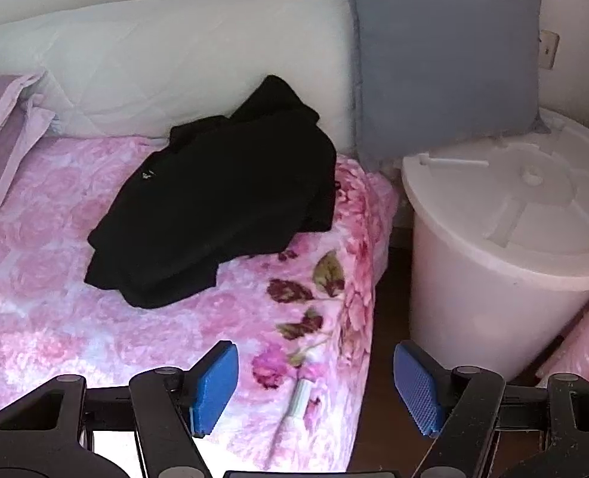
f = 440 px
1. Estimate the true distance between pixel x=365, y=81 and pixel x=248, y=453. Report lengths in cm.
57.7 centimeters.
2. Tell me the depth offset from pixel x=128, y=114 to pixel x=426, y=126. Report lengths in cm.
-14.2 centimeters.
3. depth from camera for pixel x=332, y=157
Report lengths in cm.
69.2 centimeters.
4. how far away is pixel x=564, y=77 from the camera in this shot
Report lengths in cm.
77.6 centimeters.
